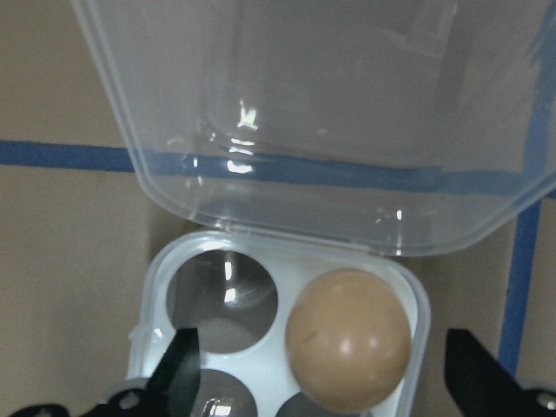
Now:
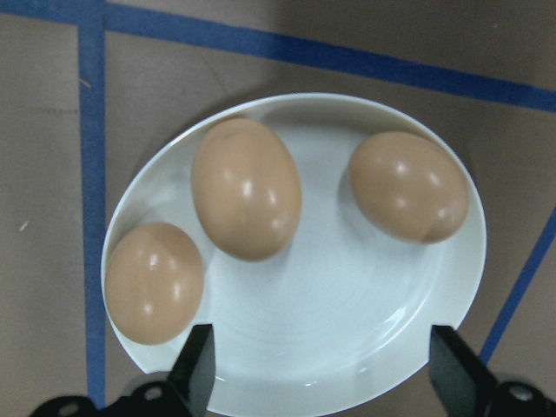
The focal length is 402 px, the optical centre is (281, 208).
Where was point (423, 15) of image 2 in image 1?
out of view
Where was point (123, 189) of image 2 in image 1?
out of view
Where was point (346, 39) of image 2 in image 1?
out of view
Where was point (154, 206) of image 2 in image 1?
out of view
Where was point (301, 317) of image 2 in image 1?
out of view
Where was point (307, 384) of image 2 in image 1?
out of view
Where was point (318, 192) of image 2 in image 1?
out of view
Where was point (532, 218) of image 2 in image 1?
out of view
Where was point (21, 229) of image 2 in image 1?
out of view
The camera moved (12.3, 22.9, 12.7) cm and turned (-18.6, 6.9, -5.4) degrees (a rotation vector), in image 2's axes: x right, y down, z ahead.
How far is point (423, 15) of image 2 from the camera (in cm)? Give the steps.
Same point in image 1: out of view, so can't triangulate
Estimated depth ≈ 16.5 cm
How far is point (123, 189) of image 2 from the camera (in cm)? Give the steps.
Same point in image 1: out of view, so can't triangulate
Estimated depth ≈ 18.2 cm
